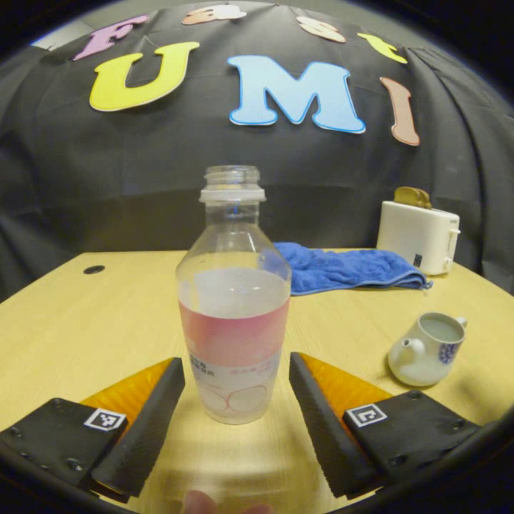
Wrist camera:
<question>How wide is the bottle near (233, 273), for grasping purposes, in millimeters? Answer in JSON.</question>
<answer>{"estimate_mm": 56}</answer>
<question>How much distance separates the camera from the bottle near (233, 273), in millimeters? Answer in JSON.</question>
<answer>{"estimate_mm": 103}</answer>
